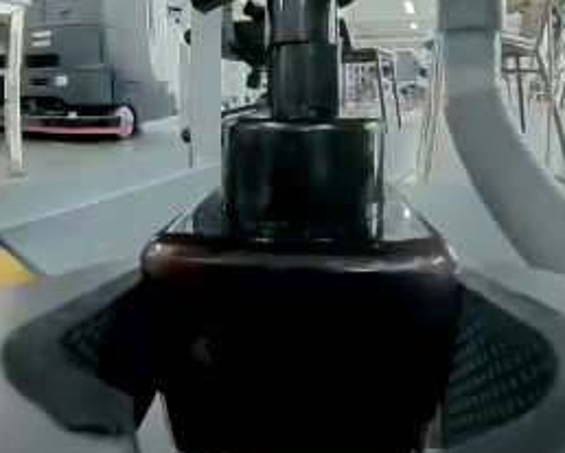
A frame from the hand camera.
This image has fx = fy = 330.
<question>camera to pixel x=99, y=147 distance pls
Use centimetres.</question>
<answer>112.0</answer>
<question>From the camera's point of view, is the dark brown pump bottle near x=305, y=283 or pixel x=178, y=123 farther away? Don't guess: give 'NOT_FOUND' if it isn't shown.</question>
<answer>pixel x=178, y=123</answer>
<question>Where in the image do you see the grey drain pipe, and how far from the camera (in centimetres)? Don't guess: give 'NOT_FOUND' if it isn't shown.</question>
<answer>x=478, y=95, 14.3cm</answer>
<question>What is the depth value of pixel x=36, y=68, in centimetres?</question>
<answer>108.4</answer>
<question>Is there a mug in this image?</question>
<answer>no</answer>
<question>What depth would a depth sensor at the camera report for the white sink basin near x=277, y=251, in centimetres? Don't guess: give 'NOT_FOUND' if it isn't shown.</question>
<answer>NOT_FOUND</answer>
